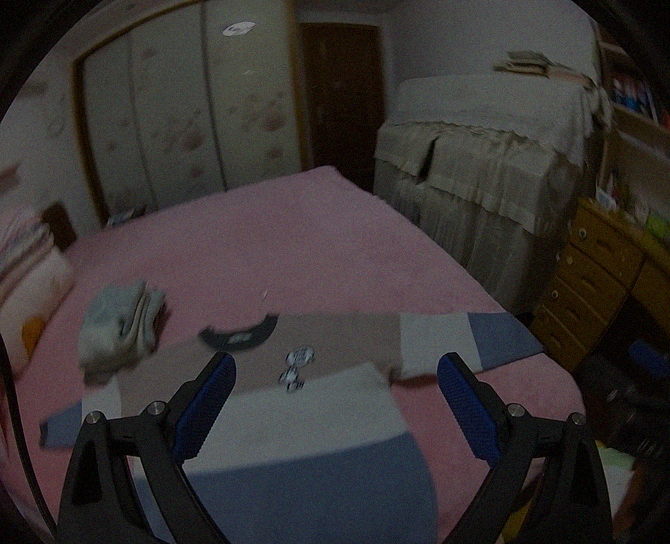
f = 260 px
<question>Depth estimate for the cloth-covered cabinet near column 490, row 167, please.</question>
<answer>867 millimetres</answer>
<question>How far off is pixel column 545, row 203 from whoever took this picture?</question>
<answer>681 millimetres</answer>
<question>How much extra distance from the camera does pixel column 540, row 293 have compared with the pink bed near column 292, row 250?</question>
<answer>254 millimetres</answer>
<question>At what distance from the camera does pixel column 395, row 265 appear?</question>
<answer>625 millimetres</answer>
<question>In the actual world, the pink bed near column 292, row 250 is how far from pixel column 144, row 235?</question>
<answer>982 millimetres</answer>
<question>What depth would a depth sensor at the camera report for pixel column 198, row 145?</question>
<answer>1731 millimetres</answer>
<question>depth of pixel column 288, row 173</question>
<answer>2118 millimetres</answer>
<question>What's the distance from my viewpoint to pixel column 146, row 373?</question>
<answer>394 millimetres</answer>
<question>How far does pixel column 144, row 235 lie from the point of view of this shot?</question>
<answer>1094 millimetres</answer>
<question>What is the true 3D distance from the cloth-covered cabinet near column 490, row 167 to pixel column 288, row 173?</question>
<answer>1717 millimetres</answer>
